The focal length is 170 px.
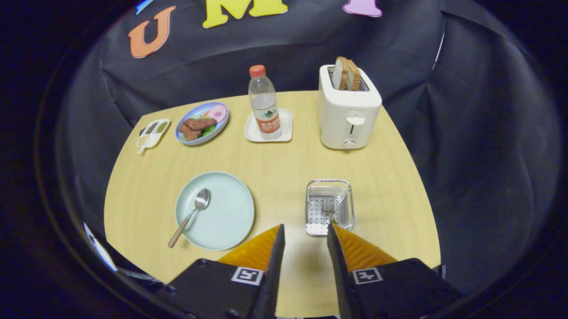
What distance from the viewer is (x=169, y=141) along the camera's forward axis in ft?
1.636

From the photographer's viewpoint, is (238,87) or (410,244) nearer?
(410,244)

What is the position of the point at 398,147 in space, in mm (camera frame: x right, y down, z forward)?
(312, -38, 392)

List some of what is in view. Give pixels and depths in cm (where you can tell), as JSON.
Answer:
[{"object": "white toaster", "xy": [349, 113], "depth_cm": 30.5}, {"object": "pale green plate", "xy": [227, 224], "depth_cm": 32.5}, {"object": "water bottle", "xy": [264, 109]}, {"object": "wire cutlery holder", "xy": [329, 207]}, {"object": "small sauce dish", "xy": [152, 133]}, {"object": "spoon", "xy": [190, 216], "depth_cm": 32.2}]

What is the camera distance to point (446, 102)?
0.427 meters

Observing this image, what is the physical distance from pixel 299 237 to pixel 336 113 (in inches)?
11.51

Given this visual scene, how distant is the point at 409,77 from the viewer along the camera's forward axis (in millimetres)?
541

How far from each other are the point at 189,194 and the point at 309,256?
1.027ft

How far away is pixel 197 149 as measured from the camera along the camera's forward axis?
465 mm

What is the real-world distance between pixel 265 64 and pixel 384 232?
0.770 m

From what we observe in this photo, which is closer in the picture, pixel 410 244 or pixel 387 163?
pixel 410 244

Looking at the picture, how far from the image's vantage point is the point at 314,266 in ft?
0.853

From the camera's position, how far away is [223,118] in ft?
1.700

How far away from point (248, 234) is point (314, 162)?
0.243m

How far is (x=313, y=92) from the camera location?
588 millimetres

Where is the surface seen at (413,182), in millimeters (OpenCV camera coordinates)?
(309, 70, 321)

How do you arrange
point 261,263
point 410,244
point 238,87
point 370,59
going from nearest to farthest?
point 261,263, point 410,244, point 370,59, point 238,87

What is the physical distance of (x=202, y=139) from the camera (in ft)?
1.487
